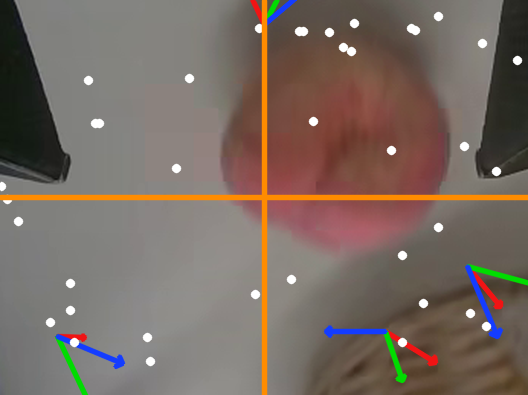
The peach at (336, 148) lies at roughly 15 cm from the camera.
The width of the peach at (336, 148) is 6 cm.
